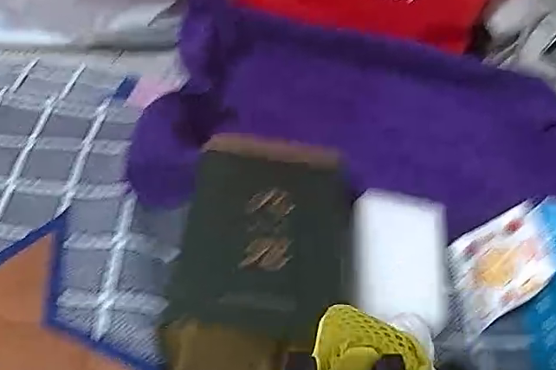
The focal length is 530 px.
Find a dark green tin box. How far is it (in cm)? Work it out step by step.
Location: (256, 258)
Edges: (179, 252), (344, 285)
Span in the image = √((344 − 179)² + (285 − 252)²) = 168 px
Physical span ≈ 7.7 cm
Depth = focal length × physical span ÷ span in the image = 530 × 7.7 ÷ 168 = 24.3 cm
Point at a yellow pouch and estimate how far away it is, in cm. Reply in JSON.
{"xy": [352, 353], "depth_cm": 12.1}
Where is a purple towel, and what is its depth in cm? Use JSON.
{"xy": [378, 111], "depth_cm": 43.9}
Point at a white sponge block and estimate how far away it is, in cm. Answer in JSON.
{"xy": [404, 258], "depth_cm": 29.7}
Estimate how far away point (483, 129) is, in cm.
46.1
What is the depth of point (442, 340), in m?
0.31
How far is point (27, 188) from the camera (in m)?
0.30
